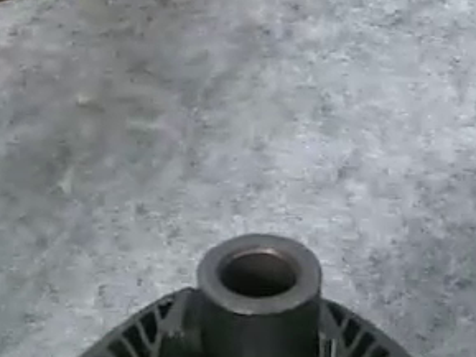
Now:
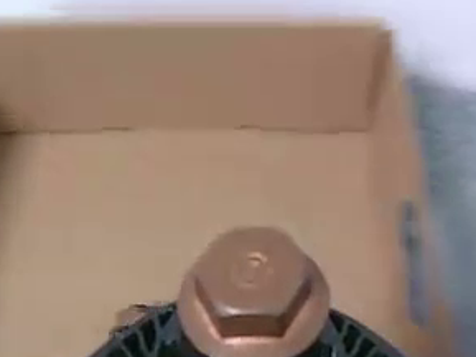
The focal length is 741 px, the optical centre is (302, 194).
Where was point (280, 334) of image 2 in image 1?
moved
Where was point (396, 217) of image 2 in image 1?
out of view
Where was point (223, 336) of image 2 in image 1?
moved
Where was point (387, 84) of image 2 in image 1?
out of view
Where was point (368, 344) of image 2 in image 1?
on the gripper
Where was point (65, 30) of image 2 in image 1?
out of view
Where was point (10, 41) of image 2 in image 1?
out of view
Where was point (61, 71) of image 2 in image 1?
out of view
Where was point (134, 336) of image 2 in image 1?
on the gripper
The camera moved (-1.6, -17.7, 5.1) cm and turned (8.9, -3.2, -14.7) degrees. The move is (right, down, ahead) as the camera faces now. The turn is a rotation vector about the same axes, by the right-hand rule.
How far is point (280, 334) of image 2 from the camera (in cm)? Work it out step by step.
Match in image 1: it moved, so can't triangulate
Depth ≈ 11.0 cm
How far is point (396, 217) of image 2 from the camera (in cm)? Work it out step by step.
Match in image 1: out of view, so can't triangulate
Depth ≈ 32.2 cm
